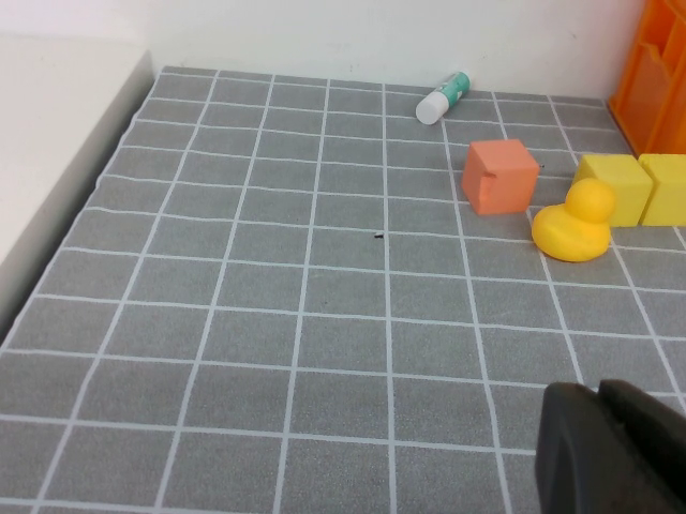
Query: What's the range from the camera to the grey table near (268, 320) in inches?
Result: 15.2 in, roughly.
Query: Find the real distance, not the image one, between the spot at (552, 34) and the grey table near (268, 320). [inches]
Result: Straight line: 15.8 in.
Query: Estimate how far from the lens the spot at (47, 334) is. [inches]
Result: 14.5 in or so.
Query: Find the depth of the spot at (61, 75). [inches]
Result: About 22.9 in.
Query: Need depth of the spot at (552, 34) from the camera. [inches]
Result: It's roughly 23.5 in from the lens.
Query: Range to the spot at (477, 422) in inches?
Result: I'd say 13.3 in.
